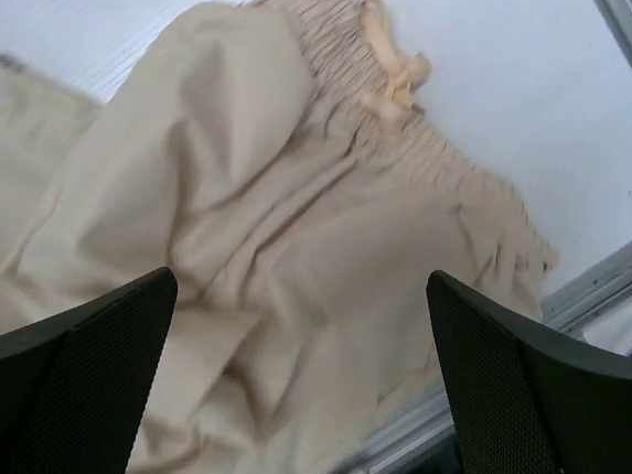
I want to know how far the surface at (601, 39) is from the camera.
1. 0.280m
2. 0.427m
1
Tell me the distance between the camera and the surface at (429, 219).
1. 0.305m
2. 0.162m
1
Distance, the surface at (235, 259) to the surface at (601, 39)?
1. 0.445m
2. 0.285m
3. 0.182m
2
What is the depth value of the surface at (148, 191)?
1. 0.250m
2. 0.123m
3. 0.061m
1
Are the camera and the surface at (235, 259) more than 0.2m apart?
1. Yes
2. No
1
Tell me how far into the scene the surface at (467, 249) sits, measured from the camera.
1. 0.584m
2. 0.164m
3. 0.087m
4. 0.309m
4
